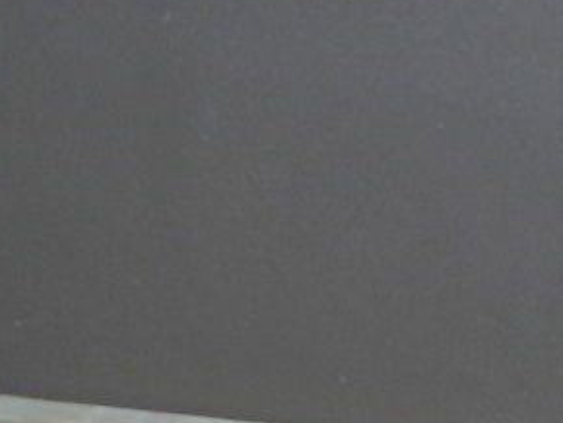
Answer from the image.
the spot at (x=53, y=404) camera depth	173 millimetres
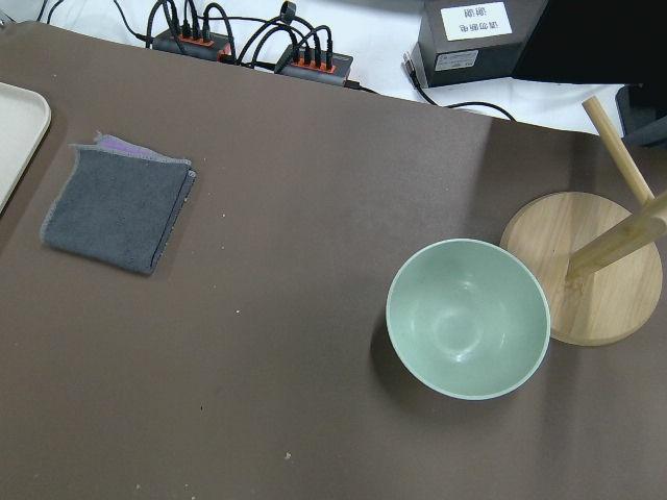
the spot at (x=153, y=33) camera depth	660 millimetres
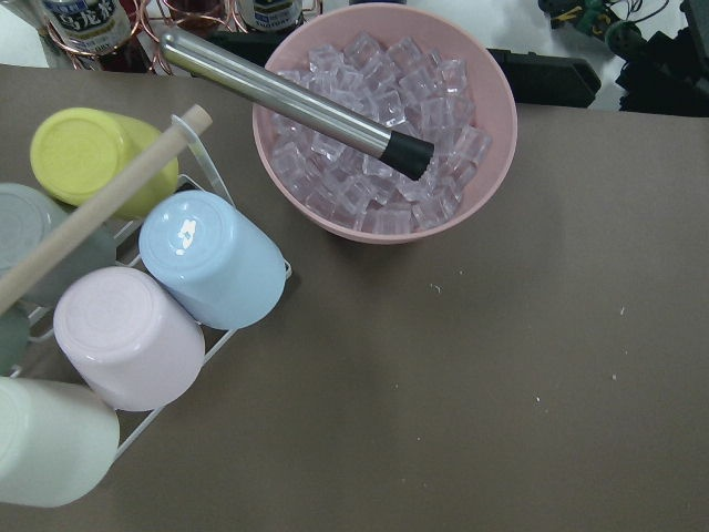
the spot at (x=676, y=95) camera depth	532 millimetres
